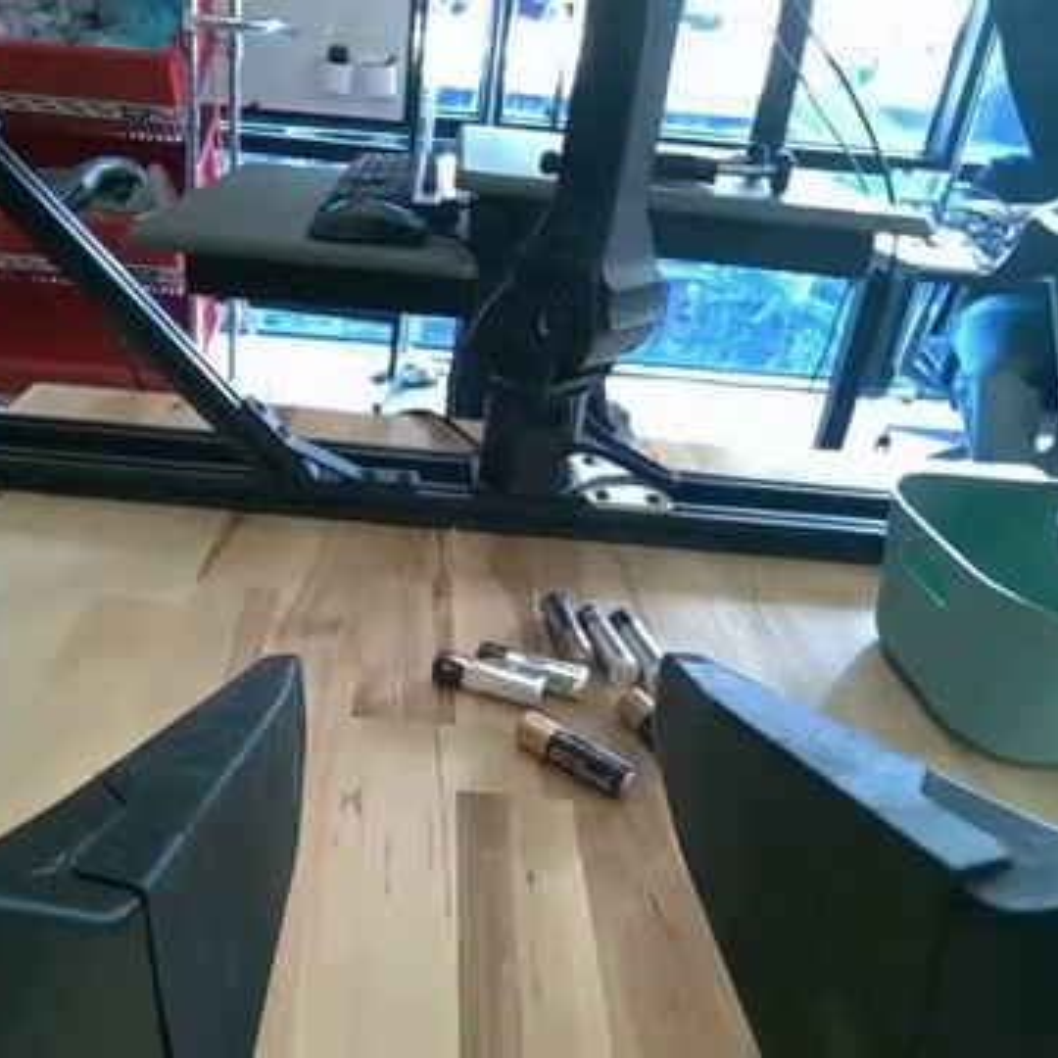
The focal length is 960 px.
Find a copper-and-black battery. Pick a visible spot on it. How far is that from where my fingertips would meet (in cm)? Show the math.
Where the fingertips would meet: pixel (494, 691), depth ≈ 10.9 cm
Copper-and-black battery: pixel (592, 762), depth ≈ 36.5 cm
Ahead = object depth - fingertip depth = 36.5 - 10.9 = 25.6 cm
Right of the fingertips ≈ 6.2 cm
Down from the fingertips ≈ 7.1 cm
Total distance = √(ahead² + right² + down²) = √(25.6² + 6.2² + 7.1²) = 27.3 cm
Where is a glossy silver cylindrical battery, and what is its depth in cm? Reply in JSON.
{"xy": [565, 674], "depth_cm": 41.3}
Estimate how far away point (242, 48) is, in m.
2.307
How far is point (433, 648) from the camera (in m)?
0.444
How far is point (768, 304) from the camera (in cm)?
295.0
